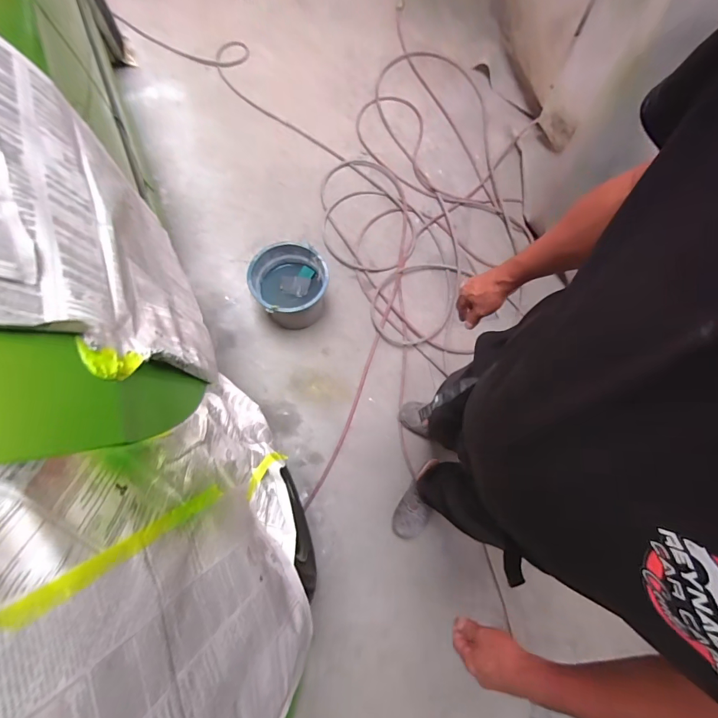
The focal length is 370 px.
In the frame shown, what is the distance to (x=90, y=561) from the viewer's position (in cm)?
31.8

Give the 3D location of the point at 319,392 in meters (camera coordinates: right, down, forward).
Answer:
(-0.145, 0.121, 1.356)

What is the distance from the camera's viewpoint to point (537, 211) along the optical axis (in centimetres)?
149.4

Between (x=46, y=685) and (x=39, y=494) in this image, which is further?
(x=39, y=494)

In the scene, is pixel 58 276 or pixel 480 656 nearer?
pixel 58 276

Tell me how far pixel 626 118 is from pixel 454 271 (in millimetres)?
649

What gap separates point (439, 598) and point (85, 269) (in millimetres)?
1270

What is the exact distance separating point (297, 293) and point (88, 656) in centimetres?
117.0

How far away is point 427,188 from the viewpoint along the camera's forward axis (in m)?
1.601

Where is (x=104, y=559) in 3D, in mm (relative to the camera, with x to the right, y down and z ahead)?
(-225, 177, 330)

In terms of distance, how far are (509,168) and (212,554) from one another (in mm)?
1750

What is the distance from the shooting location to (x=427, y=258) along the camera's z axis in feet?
4.798

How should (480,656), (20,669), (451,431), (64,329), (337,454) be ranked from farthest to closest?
(337,454), (451,431), (480,656), (64,329), (20,669)

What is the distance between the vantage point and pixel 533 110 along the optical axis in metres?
1.817

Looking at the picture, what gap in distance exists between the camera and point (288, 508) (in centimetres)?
66.8

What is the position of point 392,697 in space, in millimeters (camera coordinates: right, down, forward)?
(96, 971, 1069)

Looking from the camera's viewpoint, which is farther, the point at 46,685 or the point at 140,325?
the point at 140,325

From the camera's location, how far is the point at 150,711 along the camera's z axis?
0.316 m

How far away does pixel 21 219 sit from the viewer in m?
0.419

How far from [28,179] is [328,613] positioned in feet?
3.869

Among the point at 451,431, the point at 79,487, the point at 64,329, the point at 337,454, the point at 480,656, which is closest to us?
the point at 79,487

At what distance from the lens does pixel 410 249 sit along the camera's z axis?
1.446 meters

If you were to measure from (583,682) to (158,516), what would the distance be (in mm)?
489
